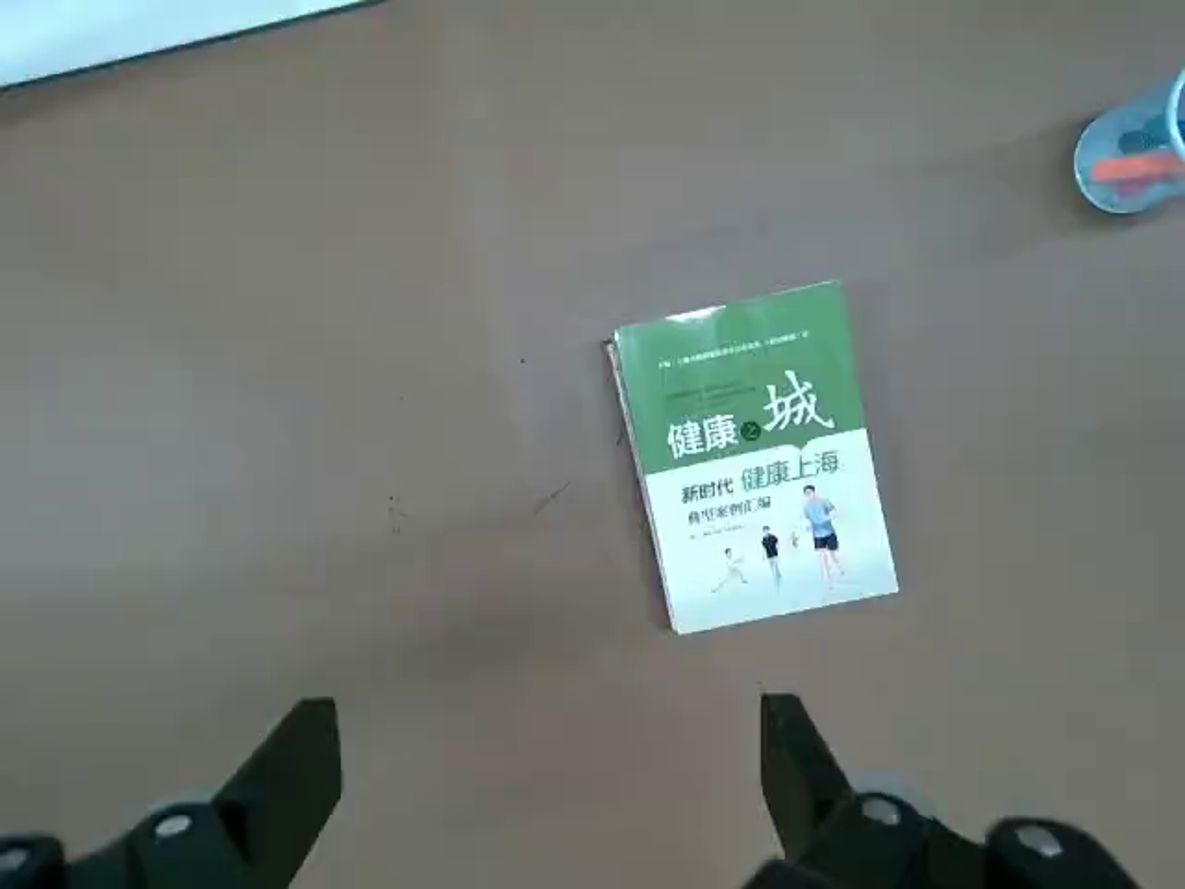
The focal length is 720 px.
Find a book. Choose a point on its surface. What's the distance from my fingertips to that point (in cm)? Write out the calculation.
Where the fingertips would meet: at (555, 699), depth: about 15.6 cm
Book: at (737, 393), depth: about 53.9 cm
Forward = object depth - fingertip depth = 53.9 - 15.6 = 38.3 cm
Right of the fingertips: about 11.6 cm
Down from the fingertips: about -9.5 cm
Total distance = sqrt(forward^2 + right^2 + down^2) = sqrt(38.3^2 + 11.6^2 + (-9.5)^2) = 41.1 cm
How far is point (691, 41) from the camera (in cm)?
56.9
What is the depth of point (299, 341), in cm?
58.2
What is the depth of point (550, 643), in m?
0.592
